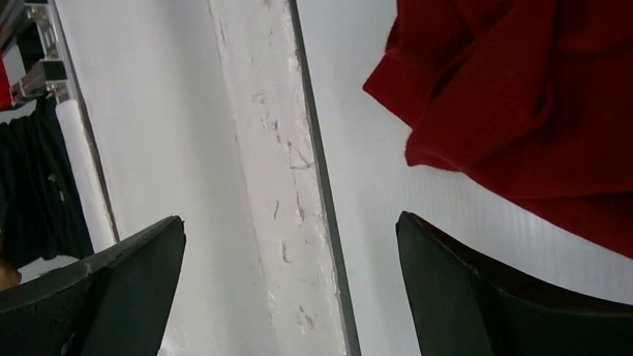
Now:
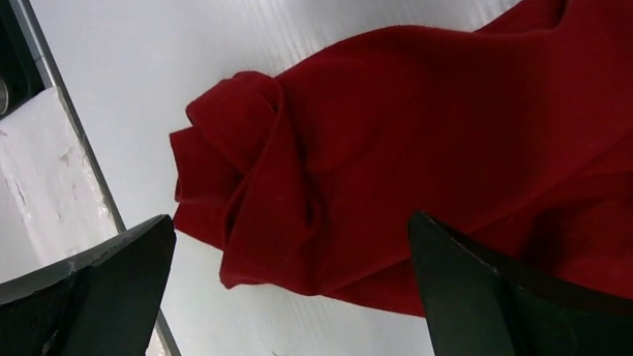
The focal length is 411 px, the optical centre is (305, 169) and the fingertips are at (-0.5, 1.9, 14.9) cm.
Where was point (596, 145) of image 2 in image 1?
out of view
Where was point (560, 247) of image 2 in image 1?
out of view
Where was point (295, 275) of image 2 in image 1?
[491, 171]
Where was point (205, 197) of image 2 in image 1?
[417, 57]
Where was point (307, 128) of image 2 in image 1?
out of view
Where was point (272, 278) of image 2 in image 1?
[465, 167]
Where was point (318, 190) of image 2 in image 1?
[554, 78]
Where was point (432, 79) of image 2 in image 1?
out of view
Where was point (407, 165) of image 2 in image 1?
out of view
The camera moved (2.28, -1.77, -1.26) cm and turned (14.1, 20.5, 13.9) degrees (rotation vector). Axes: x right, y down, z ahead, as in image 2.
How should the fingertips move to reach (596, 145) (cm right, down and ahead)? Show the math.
Same point in image 1: out of view, so can't triangulate
Estimated depth: about 13.4 cm
Right of the camera: about 9.7 cm
Down from the camera: about -0.8 cm
Offset = (right, down, depth) - fingertips = (9.7, -0.8, 13.4) - (-0.5, 1.9, 14.9) = (10.2, -2.7, -1.5) cm
Would the fingertips close on that exact spot? no
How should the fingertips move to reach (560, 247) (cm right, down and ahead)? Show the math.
Same point in image 1: out of view, so can't triangulate
Estimated depth: about 16.4 cm
Right of the camera: about 10.3 cm
Down from the camera: about 3.2 cm
Offset = (right, down, depth) - fingertips = (10.3, 3.2, 16.4) - (-0.5, 1.9, 14.9) = (10.8, 1.3, 1.5) cm
Would the fingertips close on that exact spot? no
